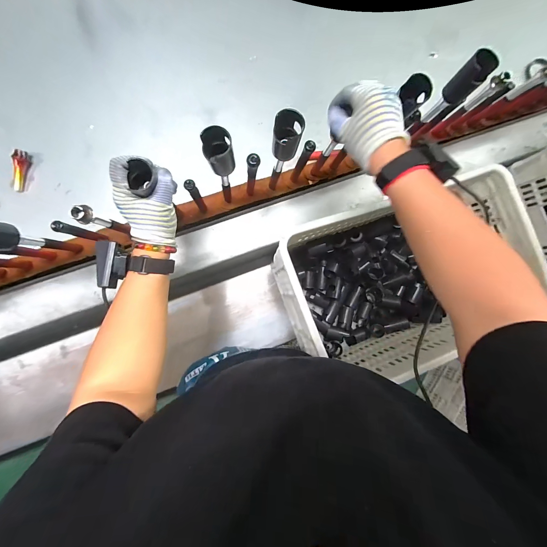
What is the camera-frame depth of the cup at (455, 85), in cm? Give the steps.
Edge pixels: (493, 51), (427, 123)
Actual size parallel to the image plane ≈ 17.1 cm
Size in the image = √((493 - 427)² + (123 - 51)²) = 98 px
Focal length ≈ 260 px
Distance = focal length × actual size / size in the image = 260 × 17.1 / 98 = 45.4 cm
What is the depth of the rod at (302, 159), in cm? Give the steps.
Edge pixels: (312, 140), (293, 183)
Actual size parallel to the image plane ≈ 9.1 cm
Size in the image = √((312 - 293)² + (183 - 140)²) = 47 px
Distance = focal length × actual size / size in the image = 260 × 9.1 / 47 = 50.3 cm
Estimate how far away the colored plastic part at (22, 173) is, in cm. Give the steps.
Edge pixels: (21, 150), (21, 192)
Actual size parallel to the image plane ≈ 9.1 cm
Size in the image = 192 - 150 = 42 px
Distance = focal length × actual size / size in the image = 260 × 9.1 / 42 = 56.3 cm
